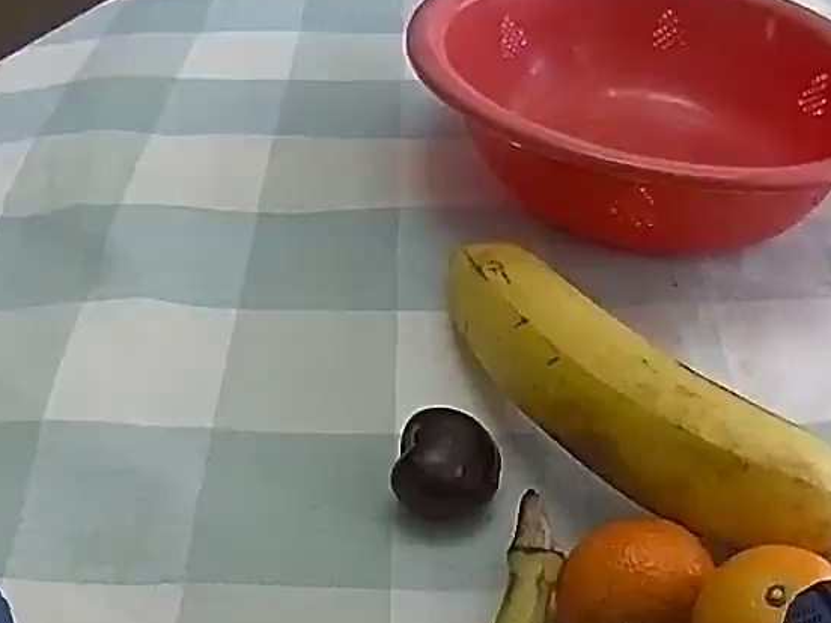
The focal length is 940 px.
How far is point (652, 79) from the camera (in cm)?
43.4
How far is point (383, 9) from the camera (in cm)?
50.2
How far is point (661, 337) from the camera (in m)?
0.310
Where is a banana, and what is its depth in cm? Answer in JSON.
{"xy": [696, 453], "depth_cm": 22.9}
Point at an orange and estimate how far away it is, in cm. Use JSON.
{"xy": [738, 617], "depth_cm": 18.8}
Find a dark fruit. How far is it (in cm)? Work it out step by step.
Location: (444, 474)
Edges: (434, 521), (462, 413)
Span in the image = √((462 - 434)² + (521 - 413)²) = 112 px
True span ≈ 3.0 cm
Depth = focal length × true span / span in the image = 940 × 3.0 / 112 = 25.2 cm
